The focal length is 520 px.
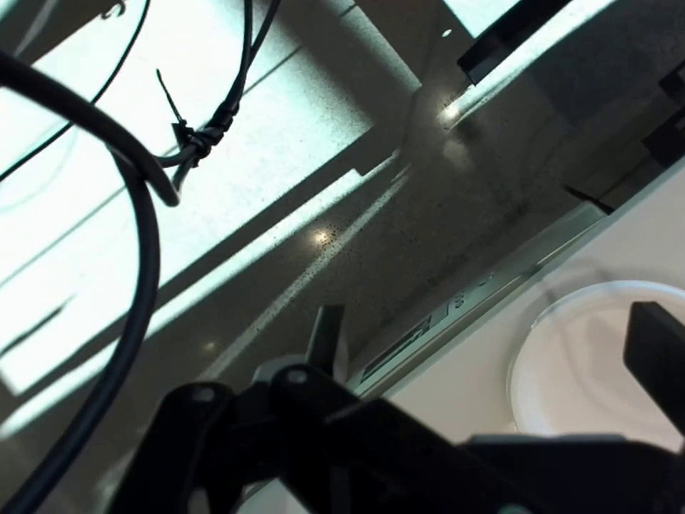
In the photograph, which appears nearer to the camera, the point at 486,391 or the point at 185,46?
the point at 486,391

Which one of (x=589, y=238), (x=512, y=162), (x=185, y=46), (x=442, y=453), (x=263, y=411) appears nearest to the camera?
(x=442, y=453)

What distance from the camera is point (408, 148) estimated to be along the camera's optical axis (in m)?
1.410

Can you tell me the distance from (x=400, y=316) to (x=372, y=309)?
8.5 centimetres

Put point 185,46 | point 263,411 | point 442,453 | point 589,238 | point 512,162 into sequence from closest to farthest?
point 442,453
point 263,411
point 589,238
point 512,162
point 185,46

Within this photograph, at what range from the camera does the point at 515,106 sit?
1.302 meters

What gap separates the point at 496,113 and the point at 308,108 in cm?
51.8

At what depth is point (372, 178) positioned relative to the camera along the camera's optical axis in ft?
4.788

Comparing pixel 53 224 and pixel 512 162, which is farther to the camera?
pixel 53 224

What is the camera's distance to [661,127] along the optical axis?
53.4 cm

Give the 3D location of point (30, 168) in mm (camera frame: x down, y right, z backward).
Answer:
(-274, -965, -1733)

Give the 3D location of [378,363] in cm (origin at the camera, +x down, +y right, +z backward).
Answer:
(13.8, 4.7, -67.6)

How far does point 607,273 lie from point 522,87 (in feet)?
3.122

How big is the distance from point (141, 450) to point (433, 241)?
1.367 m

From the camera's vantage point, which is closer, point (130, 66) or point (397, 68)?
point (397, 68)

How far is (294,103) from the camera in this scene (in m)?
1.497

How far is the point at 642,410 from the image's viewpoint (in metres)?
0.475

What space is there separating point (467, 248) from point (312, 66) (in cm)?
65.9

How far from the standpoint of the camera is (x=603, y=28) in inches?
47.59

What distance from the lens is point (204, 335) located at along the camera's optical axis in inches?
67.92

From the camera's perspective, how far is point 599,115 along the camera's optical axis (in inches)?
48.92

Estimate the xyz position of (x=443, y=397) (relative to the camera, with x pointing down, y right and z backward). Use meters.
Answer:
(0.147, 0.106, -0.541)

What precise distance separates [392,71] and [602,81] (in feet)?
1.735
